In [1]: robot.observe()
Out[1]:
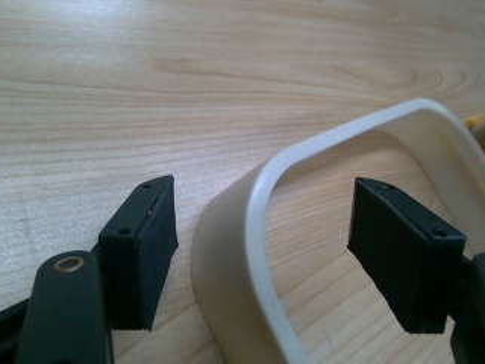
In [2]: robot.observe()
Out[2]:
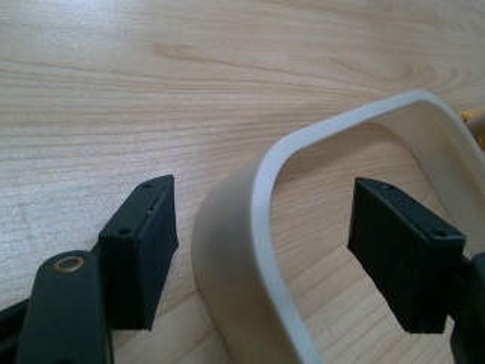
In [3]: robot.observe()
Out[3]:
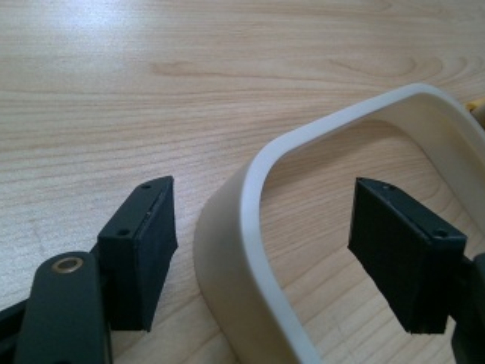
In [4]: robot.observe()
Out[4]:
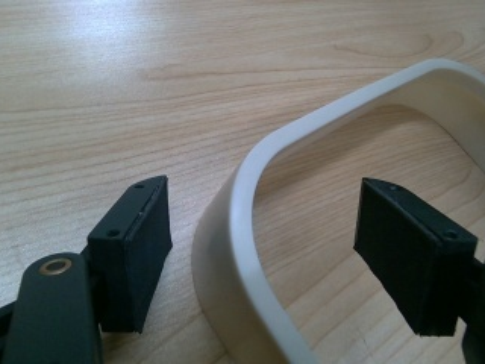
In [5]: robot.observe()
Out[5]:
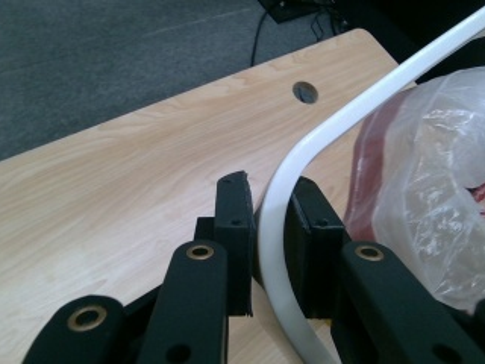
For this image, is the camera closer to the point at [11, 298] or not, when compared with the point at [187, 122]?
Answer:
yes
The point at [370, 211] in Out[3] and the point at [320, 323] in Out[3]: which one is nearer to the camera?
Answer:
The point at [370, 211] in Out[3] is the nearer one.
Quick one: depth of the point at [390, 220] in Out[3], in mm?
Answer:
Close to 79 millimeters.
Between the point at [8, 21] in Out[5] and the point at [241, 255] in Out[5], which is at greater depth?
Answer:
My answer is the point at [8, 21] in Out[5].
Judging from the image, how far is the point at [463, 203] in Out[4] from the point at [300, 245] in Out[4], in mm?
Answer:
It's about 99 millimeters.
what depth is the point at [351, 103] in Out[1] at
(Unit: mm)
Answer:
Roughly 196 millimeters from the viewpoint.
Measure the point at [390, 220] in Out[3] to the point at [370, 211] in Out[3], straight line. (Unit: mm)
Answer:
roughly 9 millimeters
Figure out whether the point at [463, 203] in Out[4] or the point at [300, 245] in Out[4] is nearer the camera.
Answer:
The point at [300, 245] in Out[4], it seems.
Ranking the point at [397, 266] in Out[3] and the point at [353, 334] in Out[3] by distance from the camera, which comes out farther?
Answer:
I'd go with the point at [353, 334] in Out[3].
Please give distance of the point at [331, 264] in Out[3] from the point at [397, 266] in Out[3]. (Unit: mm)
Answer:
roughly 65 millimeters
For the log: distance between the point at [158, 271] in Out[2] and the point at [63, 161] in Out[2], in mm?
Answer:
That's roughly 49 millimeters.
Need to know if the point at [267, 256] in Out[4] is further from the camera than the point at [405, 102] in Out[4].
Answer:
no
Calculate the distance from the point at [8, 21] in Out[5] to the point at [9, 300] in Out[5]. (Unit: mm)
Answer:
About 1269 millimeters.
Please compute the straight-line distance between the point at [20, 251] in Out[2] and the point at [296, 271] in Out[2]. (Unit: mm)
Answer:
Just about 92 millimeters.
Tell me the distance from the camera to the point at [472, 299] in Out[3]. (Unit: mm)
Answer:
It's about 63 millimeters away.
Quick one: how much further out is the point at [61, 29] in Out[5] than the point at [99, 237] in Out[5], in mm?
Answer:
841 millimeters.
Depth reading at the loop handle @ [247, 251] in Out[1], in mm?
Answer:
75 millimeters or so.
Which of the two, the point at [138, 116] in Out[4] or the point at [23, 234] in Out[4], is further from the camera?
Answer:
It's the point at [138, 116] in Out[4].
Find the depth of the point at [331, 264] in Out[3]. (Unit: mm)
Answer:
Roughly 139 millimeters.
